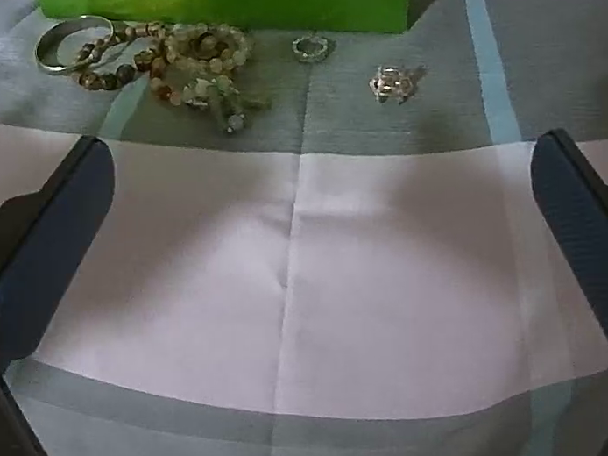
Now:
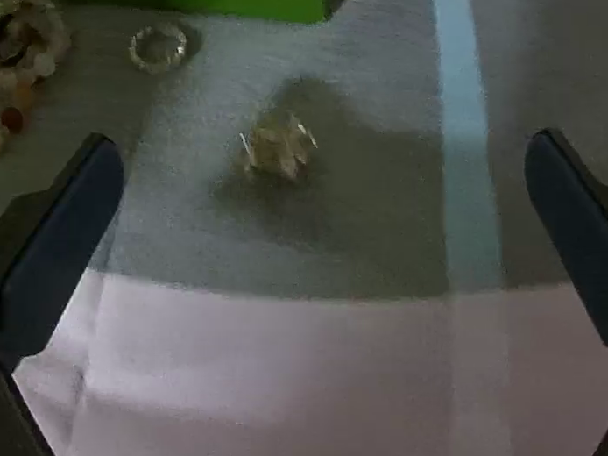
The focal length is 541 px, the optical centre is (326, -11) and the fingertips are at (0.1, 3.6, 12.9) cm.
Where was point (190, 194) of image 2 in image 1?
[345, 114]
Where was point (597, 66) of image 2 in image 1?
[572, 48]
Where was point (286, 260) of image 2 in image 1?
[406, 139]
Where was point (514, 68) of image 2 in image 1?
[522, 53]
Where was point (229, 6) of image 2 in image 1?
[344, 26]
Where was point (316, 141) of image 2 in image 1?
[414, 85]
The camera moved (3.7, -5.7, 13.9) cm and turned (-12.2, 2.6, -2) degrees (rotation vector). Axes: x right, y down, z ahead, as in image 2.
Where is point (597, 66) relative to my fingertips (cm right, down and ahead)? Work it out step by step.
Match in image 1: (572, 48)
Lens distortion: noticeable, but triangulation still works here
Without the rotation = (572, 48) rotated by (12.2, -2.6, 2) degrees = (542, -60)
Shift in y = -60 − 66 = -126 px
Pixels from centre = -60 − (-11) = -49 px
Depth = (focal length × move down − pixels from centre × move ahead) ÷ shift = (541 × (-5.7) − (-49) × 13.9) ÷ (-126) = (-3083.7 − (-681.1)) ÷ (-126) = -2402.6 ÷ (-126) = 19.1 cm
Right of the camera ≈ 10.6 cm
Down from the camera ≈ 3.0 cm
From the fingertips = (right, down, depth) − fingertips = (10.6, 3.0, 19.1) − (0.1, 3.6, 12.9) = (10.5, -0.6, 6.2) cm
Between the fingers? no
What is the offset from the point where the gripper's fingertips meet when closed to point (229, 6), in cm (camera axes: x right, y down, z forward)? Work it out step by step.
Match in image 1: (344, 26)
Lens distortion: small
Without the rotation = (344, 26) rotated by (12.2, -2.6, 2) degrees = (320, -90)
Shift in y = -90 − 6 = -96 px
Pixels from centre = -90 − (-11) = -79 px
Depth = (focal length × move down − pixels from centre × move ahead) ÷ shift = (541 × (-5.7) − (-79) × 13.9) ÷ (-96) = (-3083.7 − (-1098.1)) ÷ (-96) = -1985.6 ÷ (-96) = 20.7 cm
Right of the camera = (x − centre x) × depth ÷ focal length = (229 − 326) × 20.7 ÷ 541 = -3.7 cm
Down from the camera = (y − centre y) × depth ÷ focal length = (6 − (-11)) × 20.7 ÷ 541 = 0.7 cm
From the fingertips = (right, down, depth) − fingertips = (-3.7, 0.7, 20.7) − (0.1, 3.6, 12.9) = (-3.8, -2.9, 7.8) cm
Between the fingers? no
